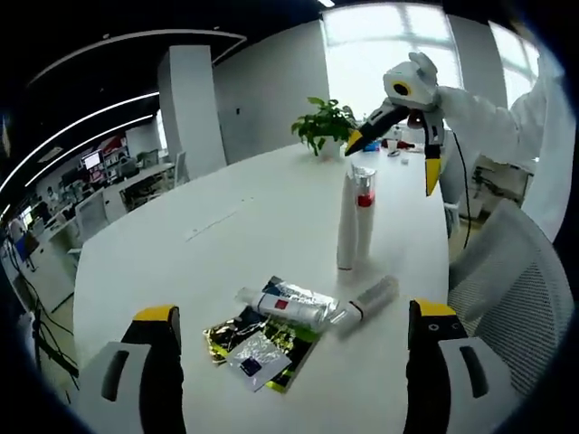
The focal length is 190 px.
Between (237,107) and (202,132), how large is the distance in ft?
3.428

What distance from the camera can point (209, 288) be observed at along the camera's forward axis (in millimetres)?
307

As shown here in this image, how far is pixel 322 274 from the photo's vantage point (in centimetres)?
31.9

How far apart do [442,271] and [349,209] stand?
0.241 meters

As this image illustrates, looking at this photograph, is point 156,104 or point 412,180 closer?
point 412,180

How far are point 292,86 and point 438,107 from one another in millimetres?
2873

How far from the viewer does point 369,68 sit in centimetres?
173.9

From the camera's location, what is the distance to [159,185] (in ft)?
8.578

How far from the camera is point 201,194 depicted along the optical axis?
0.742 meters

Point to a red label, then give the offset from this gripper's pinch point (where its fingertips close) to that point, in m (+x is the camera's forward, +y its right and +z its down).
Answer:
(282, 305), offset (0.106, -0.012, 0.065)

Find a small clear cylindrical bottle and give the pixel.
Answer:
[366,301]

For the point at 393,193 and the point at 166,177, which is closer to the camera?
the point at 393,193

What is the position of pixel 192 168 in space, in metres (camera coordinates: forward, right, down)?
(2.619, -1.579, -0.743)

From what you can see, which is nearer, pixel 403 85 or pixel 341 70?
pixel 403 85

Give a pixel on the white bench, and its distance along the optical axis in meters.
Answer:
(199, 262), 0.371 meters

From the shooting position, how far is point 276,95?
103.70 inches

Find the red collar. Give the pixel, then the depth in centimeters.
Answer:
[365,200], 26.2 centimeters

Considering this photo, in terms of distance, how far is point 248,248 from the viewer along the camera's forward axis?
40.3cm

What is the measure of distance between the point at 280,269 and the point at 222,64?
441.7 centimetres

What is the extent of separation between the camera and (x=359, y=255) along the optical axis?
315mm

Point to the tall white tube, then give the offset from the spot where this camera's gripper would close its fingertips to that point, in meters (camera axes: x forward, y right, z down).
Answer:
[346, 226], offset (0.113, 0.069, -0.038)

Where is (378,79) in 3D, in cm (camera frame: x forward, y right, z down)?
(175.7, 105.6, -171.0)
